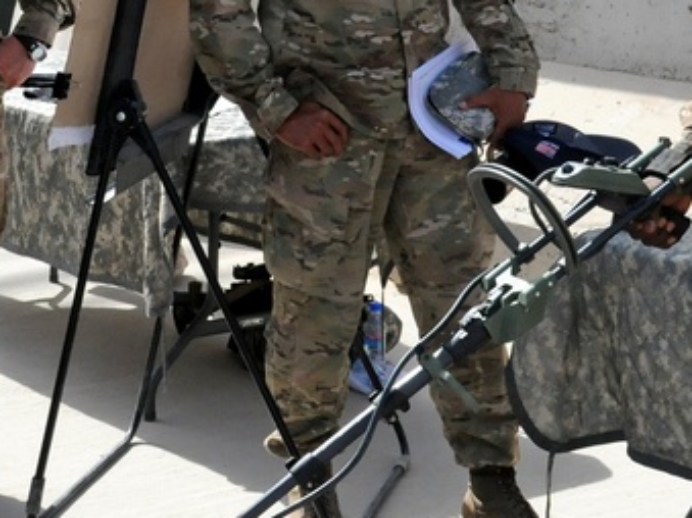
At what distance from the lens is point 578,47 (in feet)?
31.6

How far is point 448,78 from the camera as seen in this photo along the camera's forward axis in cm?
446

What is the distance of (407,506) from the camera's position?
4993 millimetres

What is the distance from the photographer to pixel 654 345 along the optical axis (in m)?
4.09

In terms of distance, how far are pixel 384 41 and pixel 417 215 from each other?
0.42 m

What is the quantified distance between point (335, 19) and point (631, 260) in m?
0.90

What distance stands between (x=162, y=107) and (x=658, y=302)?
4.55 ft

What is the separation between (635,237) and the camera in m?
3.70

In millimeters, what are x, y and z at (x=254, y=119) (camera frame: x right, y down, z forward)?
(-212, -323, 4484)

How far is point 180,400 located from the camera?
19.3 ft

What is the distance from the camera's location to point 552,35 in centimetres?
977

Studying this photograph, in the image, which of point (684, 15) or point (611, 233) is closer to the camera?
point (611, 233)

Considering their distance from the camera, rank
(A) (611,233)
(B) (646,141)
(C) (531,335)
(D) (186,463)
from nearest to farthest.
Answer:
1. (A) (611,233)
2. (C) (531,335)
3. (D) (186,463)
4. (B) (646,141)

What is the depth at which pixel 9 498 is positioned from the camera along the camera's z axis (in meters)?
5.01

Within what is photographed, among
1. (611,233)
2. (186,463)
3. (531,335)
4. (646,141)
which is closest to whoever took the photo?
(611,233)

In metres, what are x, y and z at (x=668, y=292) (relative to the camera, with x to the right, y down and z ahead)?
(0.67, 0.07, 4.03)

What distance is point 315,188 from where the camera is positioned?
177 inches

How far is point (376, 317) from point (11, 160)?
4.61ft

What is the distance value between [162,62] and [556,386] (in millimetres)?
1254

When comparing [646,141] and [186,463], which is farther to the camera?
[646,141]

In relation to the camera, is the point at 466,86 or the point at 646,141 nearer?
the point at 466,86

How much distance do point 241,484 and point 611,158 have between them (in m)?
1.72

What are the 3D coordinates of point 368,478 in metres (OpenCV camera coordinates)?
(0.06, 0.58, 5.20)
